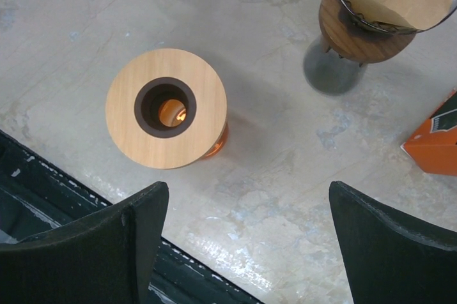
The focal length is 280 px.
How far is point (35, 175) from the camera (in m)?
0.405
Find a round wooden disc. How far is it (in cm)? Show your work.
Position in the image: (163, 153)
Edge pixels: (105, 108), (226, 108)
Apparent size = 226 - 105 = 121 px
Real size: about 11.8 cm
Depth = focal length * real size / apparent size = 280 * 11.8 / 121 = 27.3 cm
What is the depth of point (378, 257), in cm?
9.3
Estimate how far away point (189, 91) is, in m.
0.270
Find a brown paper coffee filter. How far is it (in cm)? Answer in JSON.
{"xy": [416, 14], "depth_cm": 19.9}
